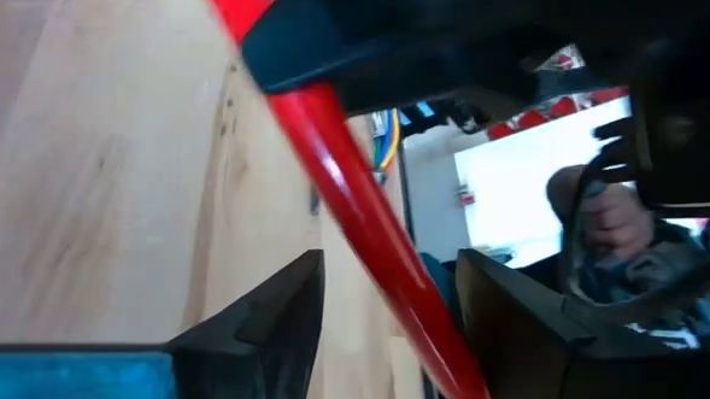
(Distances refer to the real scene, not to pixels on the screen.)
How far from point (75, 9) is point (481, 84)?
0.570 feet

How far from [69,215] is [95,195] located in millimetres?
13

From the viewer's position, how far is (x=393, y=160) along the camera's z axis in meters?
0.417

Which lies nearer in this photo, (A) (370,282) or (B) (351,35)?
(B) (351,35)

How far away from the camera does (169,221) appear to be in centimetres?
17.9

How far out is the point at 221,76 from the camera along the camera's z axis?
233 millimetres

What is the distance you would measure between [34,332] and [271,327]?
0.113 m

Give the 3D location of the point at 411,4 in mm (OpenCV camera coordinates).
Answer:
(11, -37, 73)

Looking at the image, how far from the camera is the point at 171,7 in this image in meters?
0.215

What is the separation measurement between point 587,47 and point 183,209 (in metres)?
0.172

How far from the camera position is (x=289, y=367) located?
72mm

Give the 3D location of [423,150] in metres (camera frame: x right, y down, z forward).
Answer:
(0.531, -0.381, 3.017)

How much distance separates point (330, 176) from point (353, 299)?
21.3 centimetres

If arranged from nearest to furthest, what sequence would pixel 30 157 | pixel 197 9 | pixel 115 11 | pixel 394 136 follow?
pixel 30 157
pixel 115 11
pixel 197 9
pixel 394 136

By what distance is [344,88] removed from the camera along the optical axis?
10.9cm

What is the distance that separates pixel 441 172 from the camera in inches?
128.45

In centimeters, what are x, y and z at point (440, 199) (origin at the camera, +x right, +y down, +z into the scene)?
(67.6, 0.1, 307.8)

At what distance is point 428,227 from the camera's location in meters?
2.681

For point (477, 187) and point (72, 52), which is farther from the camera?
point (477, 187)

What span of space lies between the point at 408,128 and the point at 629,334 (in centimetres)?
64.5

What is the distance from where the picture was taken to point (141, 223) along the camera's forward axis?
6.58 inches

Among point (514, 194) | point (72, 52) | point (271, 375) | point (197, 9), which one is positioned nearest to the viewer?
point (271, 375)
